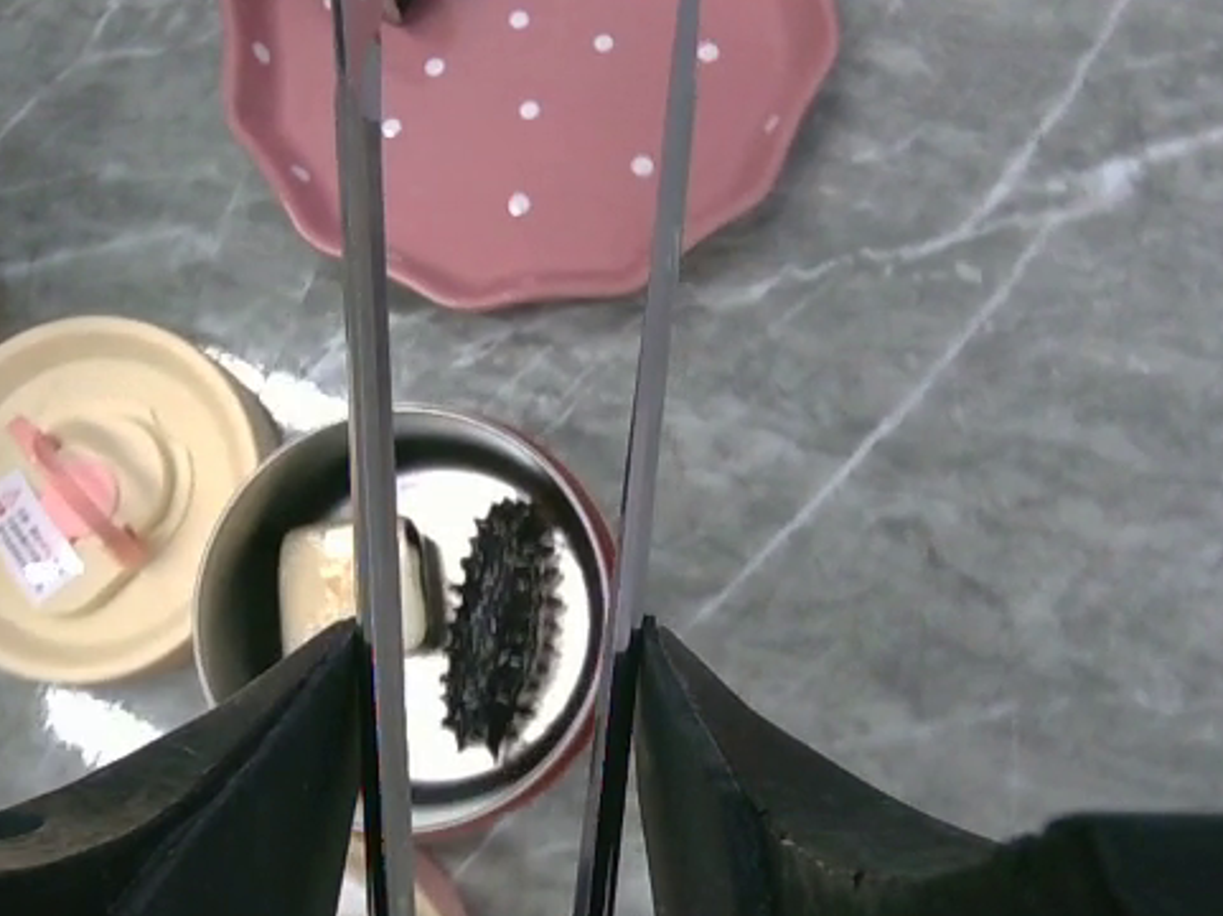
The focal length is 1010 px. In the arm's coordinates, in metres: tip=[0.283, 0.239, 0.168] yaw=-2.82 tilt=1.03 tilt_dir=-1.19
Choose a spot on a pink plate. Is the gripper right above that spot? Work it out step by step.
Pink plate: pixel (527, 62)
Going straight down, the gripper lands at: (569, 657)
Error right in the image ≈ -0.013 m
Error up in the image ≈ 0.192 m
Image right, in the arm's axes = (cos(yaw), sin(yaw)) = (cos(-2.82), sin(-2.82)) = (-0.949, -0.316)
Image up, in the arm's axes = (-sin(yaw), cos(yaw)) = (0.316, -0.949)
Move = error right × image right + error up × image up = -0.013 × (-0.949, -0.316) + 0.192 × (0.316, -0.949) = (0.073, -0.178) m
Goal = tip + move = (0.283, 0.239) + (0.073, -0.178) = (0.356, 0.061) m
Distance to move = √(0.073² + (-0.178)²) = 0.192 m
Lined up (within 0.02 m)? 0.192 ≥ 0.02, so no
